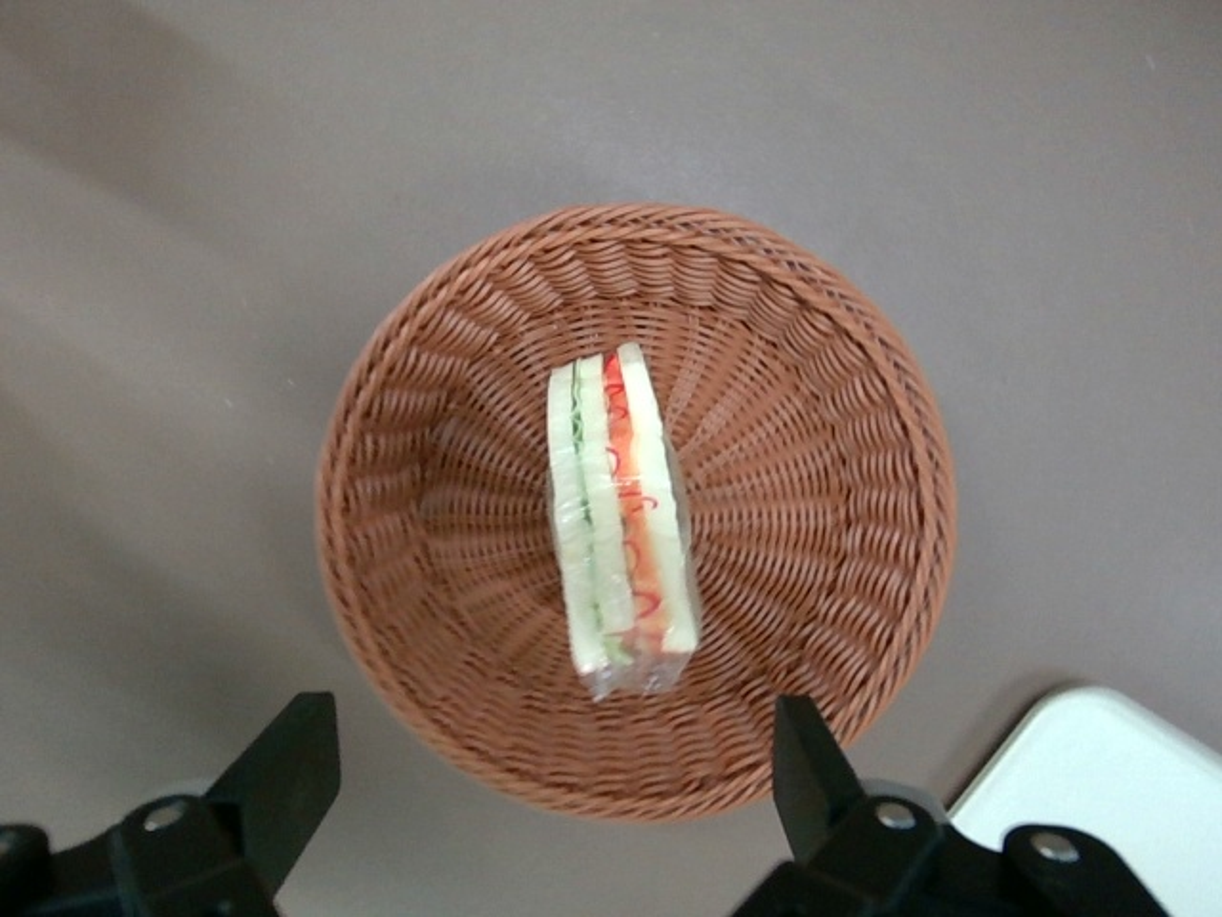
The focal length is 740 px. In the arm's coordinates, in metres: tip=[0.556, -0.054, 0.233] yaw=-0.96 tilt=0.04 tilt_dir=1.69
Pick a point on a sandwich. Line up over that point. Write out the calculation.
Sandwich: at (619, 526)
Going straight down, the gripper lands at: (593, 558)
Gap right in the picture ≈ 0.009 m
Gap up in the picture ≈ 0.011 m
Picture right, in the arm's axes = (cos(yaw), sin(yaw)) = (cos(-0.96), sin(-0.96)) = (0.574, -0.819)
Picture up, in the arm's axes = (-sin(yaw), cos(yaw)) = (0.819, 0.574)
Move = gap right × picture right + gap up × picture up = 0.009 × (0.574, -0.819) + 0.011 × (0.819, 0.574) = (0.014, -0.001) m
Target = tip + move = (0.556, -0.054) + (0.014, -0.001) = (0.570, -0.055) m
Length of the move = √(0.014² + (-0.001)²) = 0.014 m
Already lined up (within 0.02 m)? 0.014 < 0.02, so yes
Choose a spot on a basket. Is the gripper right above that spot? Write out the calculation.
Basket: at (802, 478)
Going straight down, the gripper lands at: (593, 558)
Gap right in the picture ≈ 0.099 m
Gap up in the picture ≈ 0.015 m
Picture right, in the arm's axes = (cos(yaw), sin(yaw)) = (cos(-0.96), sin(-0.96)) = (0.574, -0.819)
Picture up, in the arm's axes = (-sin(yaw), cos(yaw)) = (0.819, 0.574)
Move = gap right × picture right + gap up × picture up = 0.099 × (0.574, -0.819) + 0.015 × (0.819, 0.574) = (0.069, -0.072) m
Target = tip + move = (0.556, -0.054) + (0.069, -0.072) = (0.625, -0.126) m
Length of the move = √(0.069² + (-0.072)²) = 0.100 m
Lined up (within 0.02 m)? 0.100 ≥ 0.02, so no
